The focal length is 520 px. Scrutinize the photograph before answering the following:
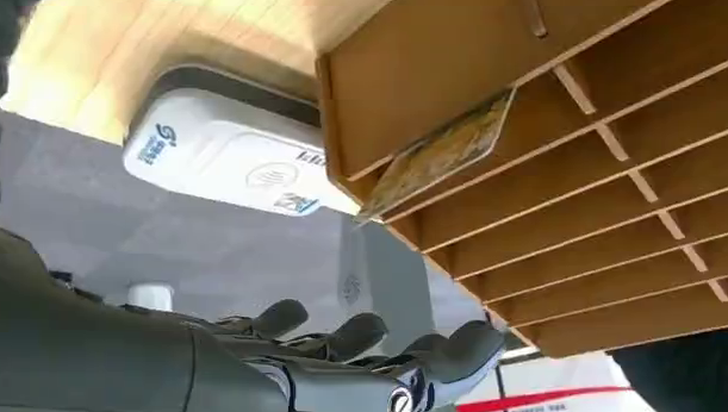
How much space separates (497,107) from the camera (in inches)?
6.54

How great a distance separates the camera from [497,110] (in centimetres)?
16.4

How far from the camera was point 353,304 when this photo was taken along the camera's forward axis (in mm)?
1473

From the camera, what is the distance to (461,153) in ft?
0.49

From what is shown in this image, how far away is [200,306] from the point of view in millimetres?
3100
